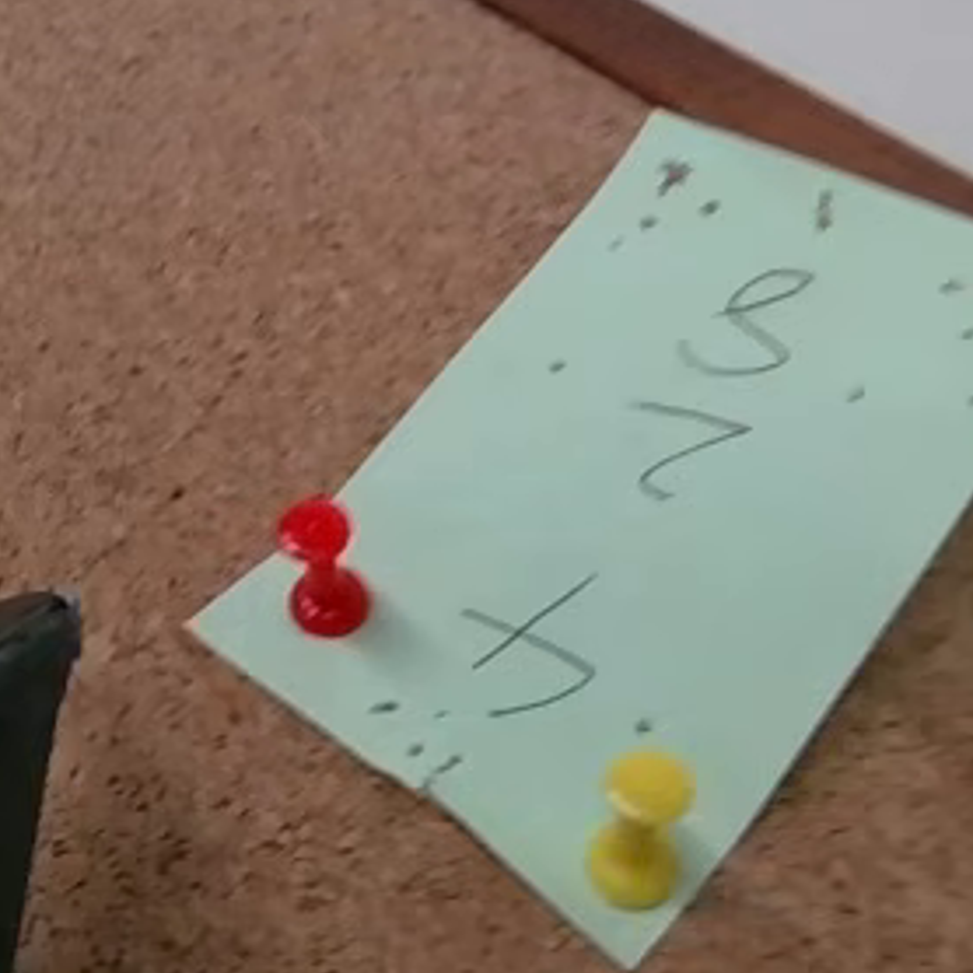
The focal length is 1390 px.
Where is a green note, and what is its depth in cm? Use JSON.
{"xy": [694, 491], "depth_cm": 13.4}
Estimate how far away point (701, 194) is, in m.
0.14
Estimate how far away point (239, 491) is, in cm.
14.1
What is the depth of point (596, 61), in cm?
19.7
